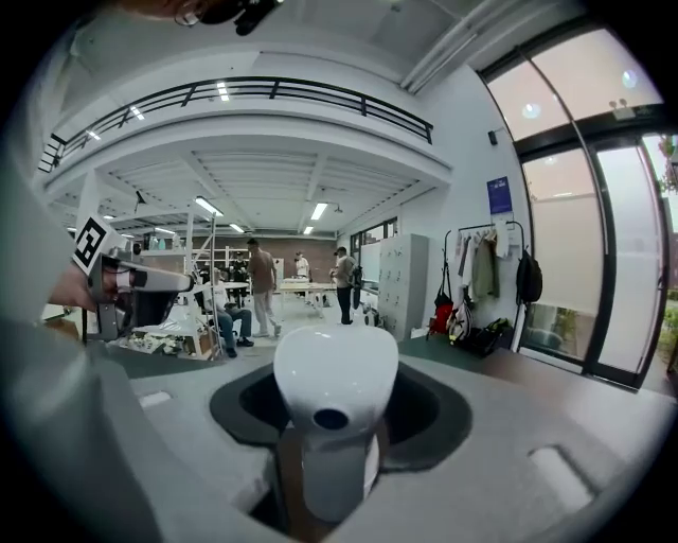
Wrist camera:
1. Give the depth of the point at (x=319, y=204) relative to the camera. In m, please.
2.970
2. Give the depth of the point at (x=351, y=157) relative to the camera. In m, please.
1.663
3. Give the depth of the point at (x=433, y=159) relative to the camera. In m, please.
1.841
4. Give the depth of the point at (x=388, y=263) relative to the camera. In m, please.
2.907
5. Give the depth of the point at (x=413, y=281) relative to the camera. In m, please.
2.442
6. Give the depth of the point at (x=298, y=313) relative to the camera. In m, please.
4.031
